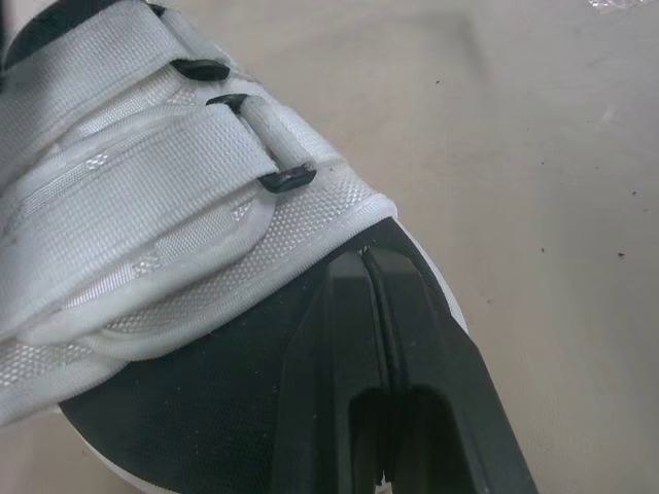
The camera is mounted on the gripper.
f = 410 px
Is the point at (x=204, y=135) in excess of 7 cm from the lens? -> yes
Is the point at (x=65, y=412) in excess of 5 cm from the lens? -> yes
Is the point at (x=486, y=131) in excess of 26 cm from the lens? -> no
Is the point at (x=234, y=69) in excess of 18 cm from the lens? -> no
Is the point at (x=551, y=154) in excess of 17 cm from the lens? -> no
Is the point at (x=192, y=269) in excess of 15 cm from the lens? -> no
